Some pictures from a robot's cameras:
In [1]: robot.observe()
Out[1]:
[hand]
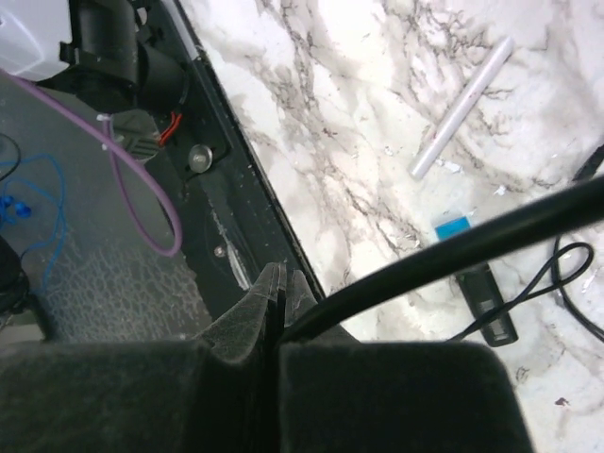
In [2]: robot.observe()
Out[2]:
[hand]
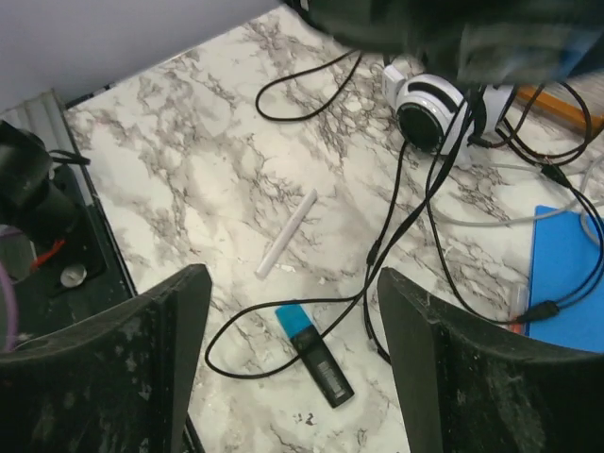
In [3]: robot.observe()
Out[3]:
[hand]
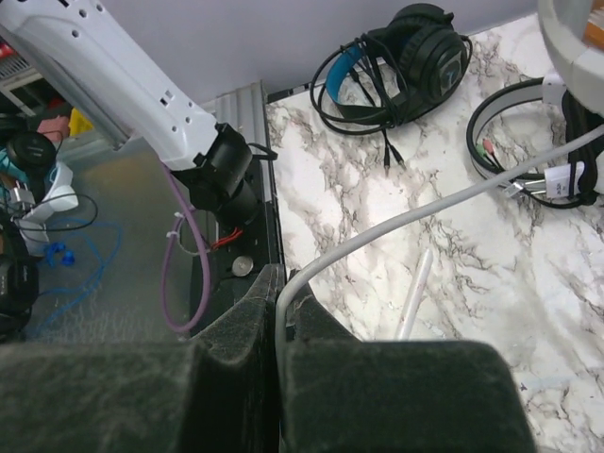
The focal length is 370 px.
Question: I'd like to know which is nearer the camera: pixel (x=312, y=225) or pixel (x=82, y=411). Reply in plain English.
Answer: It's pixel (x=82, y=411).

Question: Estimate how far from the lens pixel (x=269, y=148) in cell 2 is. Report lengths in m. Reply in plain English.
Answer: That's 0.495 m.

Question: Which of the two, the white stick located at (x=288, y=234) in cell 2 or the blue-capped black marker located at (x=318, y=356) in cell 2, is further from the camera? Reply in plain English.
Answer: The more distant is the white stick.

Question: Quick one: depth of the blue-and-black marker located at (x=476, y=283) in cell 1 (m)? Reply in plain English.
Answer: The depth is 0.289 m.

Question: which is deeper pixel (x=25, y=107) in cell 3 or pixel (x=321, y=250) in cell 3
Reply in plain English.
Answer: It would be pixel (x=25, y=107) in cell 3.

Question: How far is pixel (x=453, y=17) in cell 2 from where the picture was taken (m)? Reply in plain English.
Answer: Pixel (x=453, y=17) in cell 2 sits about 0.132 m away.

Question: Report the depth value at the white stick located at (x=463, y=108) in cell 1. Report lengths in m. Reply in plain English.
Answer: Somewhere near 0.292 m.

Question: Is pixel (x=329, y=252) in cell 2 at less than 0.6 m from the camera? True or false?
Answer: true

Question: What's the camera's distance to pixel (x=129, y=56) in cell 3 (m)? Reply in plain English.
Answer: That's 0.330 m.

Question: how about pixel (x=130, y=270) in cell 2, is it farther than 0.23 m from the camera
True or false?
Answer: true

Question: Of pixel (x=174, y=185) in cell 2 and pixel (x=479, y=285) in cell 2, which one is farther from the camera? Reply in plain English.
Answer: Pixel (x=174, y=185) in cell 2 is further away.

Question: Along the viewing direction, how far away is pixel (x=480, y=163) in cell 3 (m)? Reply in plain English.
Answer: That's 0.435 m.

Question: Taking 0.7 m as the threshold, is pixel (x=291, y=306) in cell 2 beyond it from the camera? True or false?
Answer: false

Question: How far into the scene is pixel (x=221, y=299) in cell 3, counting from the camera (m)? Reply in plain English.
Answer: 0.476 m from the camera.

